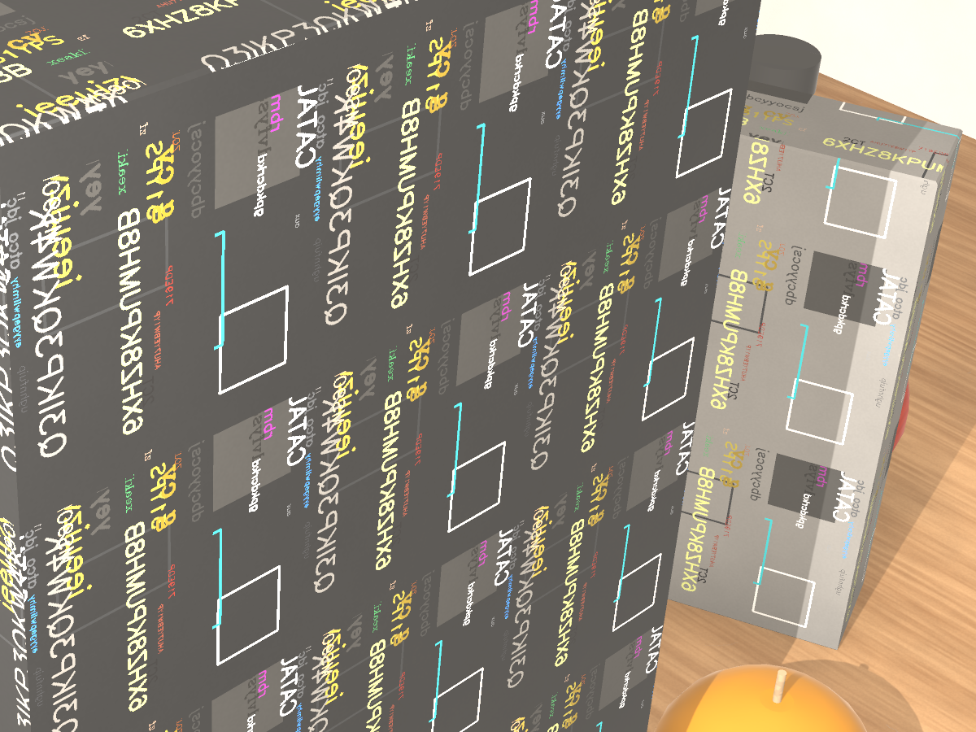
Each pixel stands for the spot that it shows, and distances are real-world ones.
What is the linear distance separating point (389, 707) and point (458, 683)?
22 mm

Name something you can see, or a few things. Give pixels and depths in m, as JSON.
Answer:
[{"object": "box", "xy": [808, 357], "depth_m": 0.665}]

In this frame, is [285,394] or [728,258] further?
[728,258]

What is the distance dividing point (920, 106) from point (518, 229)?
82.8 cm

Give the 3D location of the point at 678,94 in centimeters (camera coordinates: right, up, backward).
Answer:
(3.9, 5.5, -43.8)

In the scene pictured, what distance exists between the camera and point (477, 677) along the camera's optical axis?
1.578 feet

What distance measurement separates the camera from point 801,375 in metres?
0.67

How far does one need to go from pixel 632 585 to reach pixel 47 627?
0.609ft

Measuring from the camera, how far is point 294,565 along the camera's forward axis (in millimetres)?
411

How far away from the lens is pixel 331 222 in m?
0.38

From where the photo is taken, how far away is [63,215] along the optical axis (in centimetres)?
32.7

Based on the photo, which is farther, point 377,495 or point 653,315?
point 653,315

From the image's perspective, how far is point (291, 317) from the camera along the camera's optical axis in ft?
1.24

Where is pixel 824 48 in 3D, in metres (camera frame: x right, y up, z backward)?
(0.192, 0.181, -1.233)

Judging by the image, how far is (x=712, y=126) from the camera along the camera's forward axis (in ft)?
1.48

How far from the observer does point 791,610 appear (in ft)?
2.35

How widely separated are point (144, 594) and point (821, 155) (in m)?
0.31

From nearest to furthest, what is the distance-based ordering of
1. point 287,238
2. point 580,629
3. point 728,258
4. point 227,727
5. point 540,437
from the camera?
point 287,238
point 227,727
point 540,437
point 580,629
point 728,258
